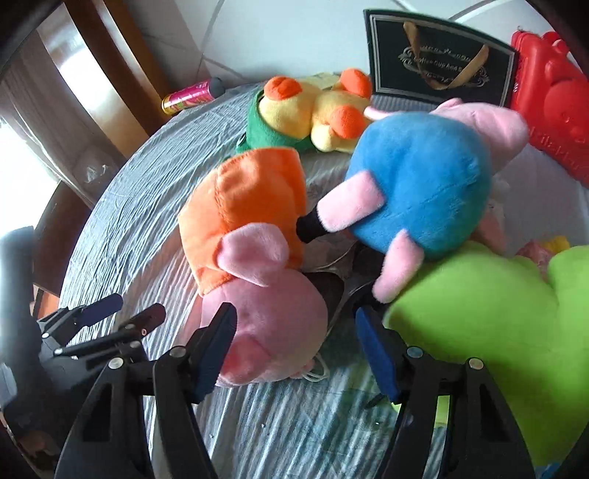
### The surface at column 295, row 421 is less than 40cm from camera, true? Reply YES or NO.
YES

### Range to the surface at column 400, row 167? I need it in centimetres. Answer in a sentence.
The surface at column 400, row 167 has a depth from the camera of 9.4cm.

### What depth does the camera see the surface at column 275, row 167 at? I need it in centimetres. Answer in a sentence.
The camera sees the surface at column 275, row 167 at a depth of 15.5cm.

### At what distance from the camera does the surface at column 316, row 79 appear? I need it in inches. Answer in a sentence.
The z-distance from the camera to the surface at column 316, row 79 is 15.1in.

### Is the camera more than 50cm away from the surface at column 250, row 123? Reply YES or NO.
NO

